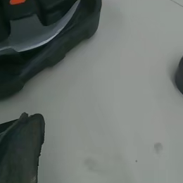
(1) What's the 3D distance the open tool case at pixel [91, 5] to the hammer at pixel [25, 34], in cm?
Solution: Around 6.7 cm, point to point.
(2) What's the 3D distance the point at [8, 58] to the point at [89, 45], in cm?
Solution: Around 7.9 cm, point to point.
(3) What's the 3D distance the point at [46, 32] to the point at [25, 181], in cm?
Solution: Around 16.6 cm, point to point.
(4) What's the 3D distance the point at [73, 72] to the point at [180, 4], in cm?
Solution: Around 14.3 cm, point to point.
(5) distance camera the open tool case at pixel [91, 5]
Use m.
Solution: The open tool case at pixel [91, 5] sits about 0.252 m away.
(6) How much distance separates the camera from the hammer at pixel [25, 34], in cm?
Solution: It's 22.6 cm away.
